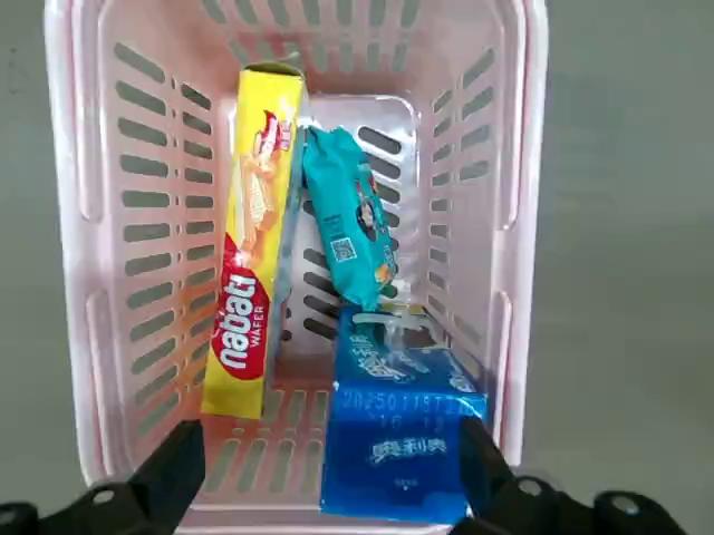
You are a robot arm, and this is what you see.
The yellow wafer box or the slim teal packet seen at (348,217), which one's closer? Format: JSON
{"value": "yellow wafer box"}
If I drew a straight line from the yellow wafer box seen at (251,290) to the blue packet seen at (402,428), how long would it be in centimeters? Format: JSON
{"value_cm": 12}
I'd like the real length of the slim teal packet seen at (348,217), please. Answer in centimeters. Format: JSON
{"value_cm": 12}
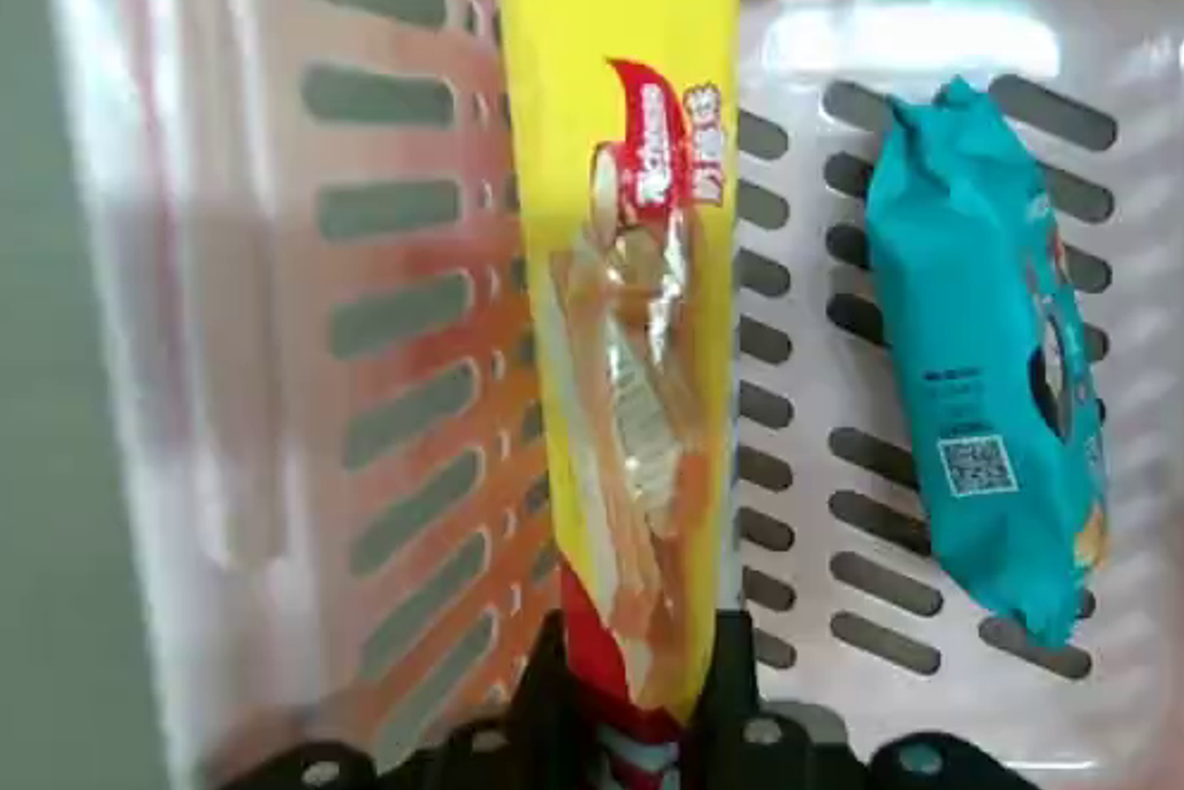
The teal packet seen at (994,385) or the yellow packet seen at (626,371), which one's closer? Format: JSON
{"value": "yellow packet"}
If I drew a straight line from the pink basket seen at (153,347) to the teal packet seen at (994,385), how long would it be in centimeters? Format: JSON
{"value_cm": 16}
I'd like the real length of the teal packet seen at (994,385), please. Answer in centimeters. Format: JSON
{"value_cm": 12}
